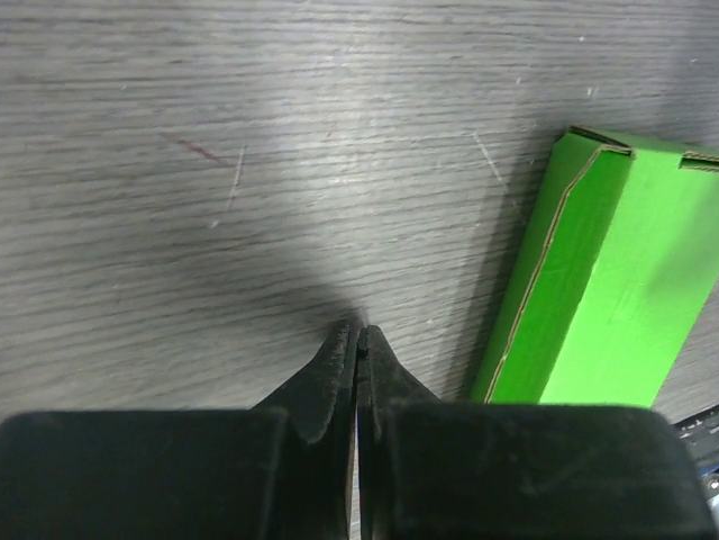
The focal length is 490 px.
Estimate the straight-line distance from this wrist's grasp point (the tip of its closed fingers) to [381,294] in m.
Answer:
0.014

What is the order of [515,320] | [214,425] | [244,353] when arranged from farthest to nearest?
[515,320], [244,353], [214,425]

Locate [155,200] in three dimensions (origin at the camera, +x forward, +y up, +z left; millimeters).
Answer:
(109, 16, 46)

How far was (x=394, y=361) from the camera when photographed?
10.4 cm

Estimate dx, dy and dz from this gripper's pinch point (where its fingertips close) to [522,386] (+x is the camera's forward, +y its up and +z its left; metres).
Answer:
(0.018, -0.021, -0.058)

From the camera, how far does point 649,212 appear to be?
14.4 centimetres

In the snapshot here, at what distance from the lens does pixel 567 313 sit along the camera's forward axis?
0.151 m

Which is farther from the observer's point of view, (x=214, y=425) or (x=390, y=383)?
(x=390, y=383)

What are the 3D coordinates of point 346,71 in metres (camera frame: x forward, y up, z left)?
(0.115, 0.047, 0.003)

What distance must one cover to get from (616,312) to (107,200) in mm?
153

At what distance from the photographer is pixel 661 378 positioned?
197mm

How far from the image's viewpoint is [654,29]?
149 mm

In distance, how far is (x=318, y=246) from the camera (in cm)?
13.3

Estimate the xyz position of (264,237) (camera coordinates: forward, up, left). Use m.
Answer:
(0.125, 0.008, 0.024)

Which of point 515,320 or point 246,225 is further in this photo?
point 515,320

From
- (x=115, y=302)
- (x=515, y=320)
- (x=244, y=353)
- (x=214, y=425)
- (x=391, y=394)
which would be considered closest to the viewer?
(x=214, y=425)

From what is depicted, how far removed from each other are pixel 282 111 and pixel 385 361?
0.202 feet

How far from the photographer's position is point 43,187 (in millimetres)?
99

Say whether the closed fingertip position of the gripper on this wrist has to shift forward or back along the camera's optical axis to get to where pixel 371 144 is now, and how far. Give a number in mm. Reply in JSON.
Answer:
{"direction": "back", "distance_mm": 23}

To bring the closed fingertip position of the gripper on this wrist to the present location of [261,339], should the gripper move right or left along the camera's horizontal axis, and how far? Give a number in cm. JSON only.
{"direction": "left", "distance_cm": 2.6}

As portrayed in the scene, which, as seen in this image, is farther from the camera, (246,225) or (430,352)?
(430,352)

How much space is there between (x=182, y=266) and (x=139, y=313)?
16 mm

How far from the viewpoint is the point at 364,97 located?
11.9 centimetres

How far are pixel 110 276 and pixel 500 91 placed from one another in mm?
112

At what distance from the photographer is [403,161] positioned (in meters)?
0.132

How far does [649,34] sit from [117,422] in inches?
7.00

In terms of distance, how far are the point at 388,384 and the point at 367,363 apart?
1.5 centimetres
